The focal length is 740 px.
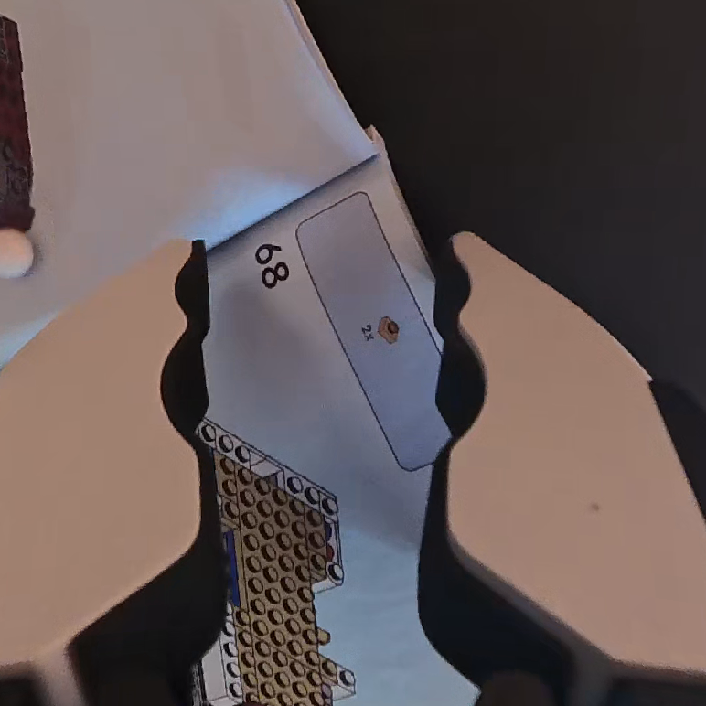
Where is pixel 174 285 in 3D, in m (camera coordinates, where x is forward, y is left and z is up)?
(0.111, 0.028, 0.011)

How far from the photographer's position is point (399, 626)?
16.2 centimetres

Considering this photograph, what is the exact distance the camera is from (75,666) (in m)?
0.065

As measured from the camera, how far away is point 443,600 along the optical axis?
0.249 feet

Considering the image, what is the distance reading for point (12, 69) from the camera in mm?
152

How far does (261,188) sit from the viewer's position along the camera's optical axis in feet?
0.466

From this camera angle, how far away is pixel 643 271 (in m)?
0.137

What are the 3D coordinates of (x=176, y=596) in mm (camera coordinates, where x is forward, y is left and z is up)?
(71, 17, -23)

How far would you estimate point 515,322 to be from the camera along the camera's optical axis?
0.105 metres

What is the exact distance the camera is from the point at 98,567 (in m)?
0.071

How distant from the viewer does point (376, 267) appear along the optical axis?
5.40 inches
